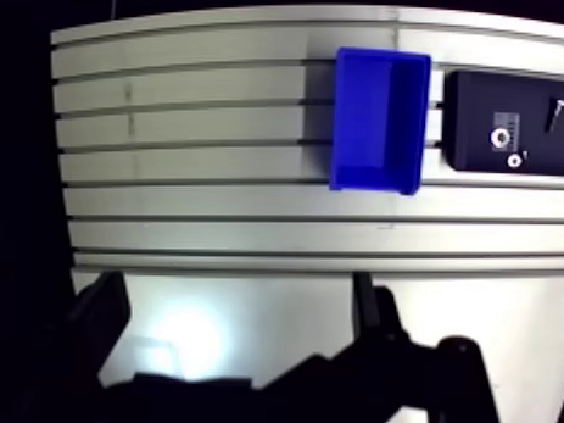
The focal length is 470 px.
[INFO] depth at the point at <230, 239>: 0.627 m
[INFO] distance from camera to the point at <283, 240>: 0.620 m
[INFO] camera depth of the point at <545, 170>: 0.548 m
[INFO] Euclidean distance the point at <545, 170> to the point at <408, 134>: 0.204 m
[INFO] the point at <408, 134> depth: 0.528 m
[INFO] 3D dist the point at <283, 240> to the point at <230, 239>: 0.071 m
[INFO] the point at <557, 201>–the point at <351, 78> distance: 0.331 m
